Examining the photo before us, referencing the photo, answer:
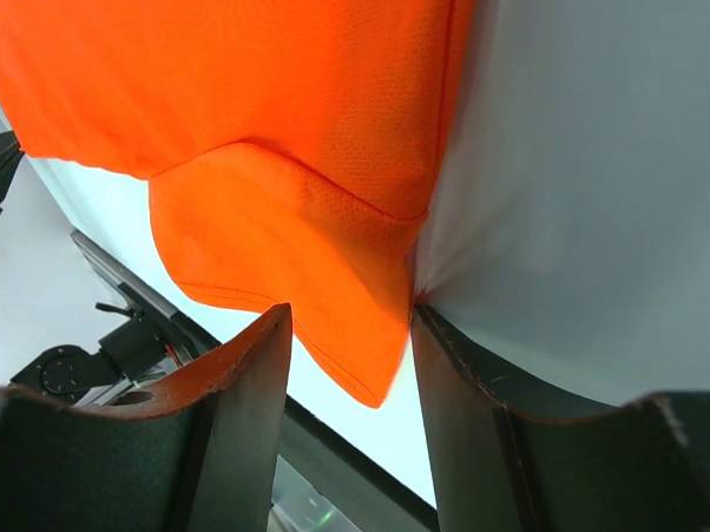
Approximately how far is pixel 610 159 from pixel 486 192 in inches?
1.28

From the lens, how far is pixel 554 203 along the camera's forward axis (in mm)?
111

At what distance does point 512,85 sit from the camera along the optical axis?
10.3 centimetres

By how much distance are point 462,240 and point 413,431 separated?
12.1 cm

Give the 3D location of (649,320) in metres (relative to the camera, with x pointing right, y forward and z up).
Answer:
(0.071, 0.109, -0.013)

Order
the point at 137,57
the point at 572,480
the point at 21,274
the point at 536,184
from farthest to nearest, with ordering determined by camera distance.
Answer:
the point at 21,274 > the point at 137,57 > the point at 536,184 > the point at 572,480

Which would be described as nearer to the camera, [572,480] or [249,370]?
[572,480]

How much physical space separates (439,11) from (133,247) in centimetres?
42.1

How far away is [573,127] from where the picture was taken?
0.098 metres

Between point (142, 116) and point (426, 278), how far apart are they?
0.183m

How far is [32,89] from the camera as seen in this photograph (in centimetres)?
35.2

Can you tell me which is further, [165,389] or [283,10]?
[283,10]

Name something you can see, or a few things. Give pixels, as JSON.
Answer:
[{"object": "sleeve", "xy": [313, 255]}]

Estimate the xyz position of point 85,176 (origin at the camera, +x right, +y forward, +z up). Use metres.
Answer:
(-0.259, 0.430, 0.085)

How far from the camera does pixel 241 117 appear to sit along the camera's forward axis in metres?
0.174

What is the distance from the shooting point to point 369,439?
267mm

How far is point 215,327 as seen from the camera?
1.265ft

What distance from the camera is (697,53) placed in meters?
0.078
